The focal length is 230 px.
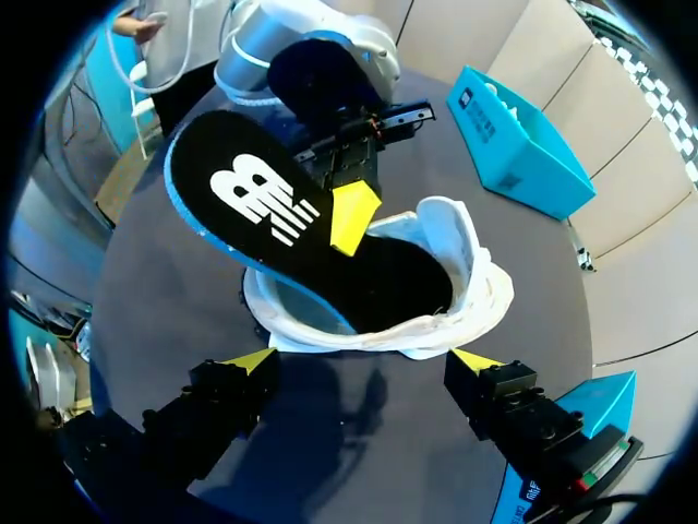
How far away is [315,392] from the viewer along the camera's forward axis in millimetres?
206

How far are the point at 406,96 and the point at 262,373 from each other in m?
0.632

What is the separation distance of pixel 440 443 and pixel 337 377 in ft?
0.504

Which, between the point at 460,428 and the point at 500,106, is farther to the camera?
the point at 500,106

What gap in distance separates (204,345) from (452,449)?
314 mm

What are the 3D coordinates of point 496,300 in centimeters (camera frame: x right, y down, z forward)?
(14.1, 3.4, 21.4)

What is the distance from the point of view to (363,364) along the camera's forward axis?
22.7 centimetres

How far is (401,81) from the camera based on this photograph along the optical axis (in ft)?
1.653

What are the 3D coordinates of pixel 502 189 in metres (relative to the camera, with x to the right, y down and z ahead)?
(0.266, -0.153, 0.367)

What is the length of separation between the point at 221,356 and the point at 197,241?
5.65 inches

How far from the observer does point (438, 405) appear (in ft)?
0.733

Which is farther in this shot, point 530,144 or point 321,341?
point 530,144

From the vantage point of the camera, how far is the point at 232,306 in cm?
21.8

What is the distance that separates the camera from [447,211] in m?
0.124

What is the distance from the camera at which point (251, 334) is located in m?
0.213

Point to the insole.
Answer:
[263,206]

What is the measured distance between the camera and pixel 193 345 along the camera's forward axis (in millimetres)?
191

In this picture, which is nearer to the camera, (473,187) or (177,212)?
(177,212)
